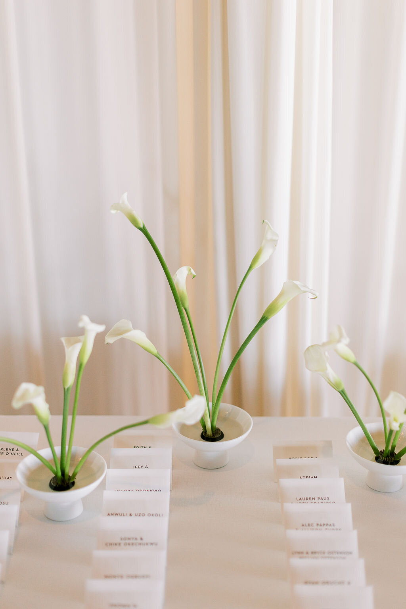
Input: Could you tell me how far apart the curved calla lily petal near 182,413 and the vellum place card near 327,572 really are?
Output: 0.274 m
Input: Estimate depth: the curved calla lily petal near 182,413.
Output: 0.911 m
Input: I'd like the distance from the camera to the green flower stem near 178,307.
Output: 1.116 m
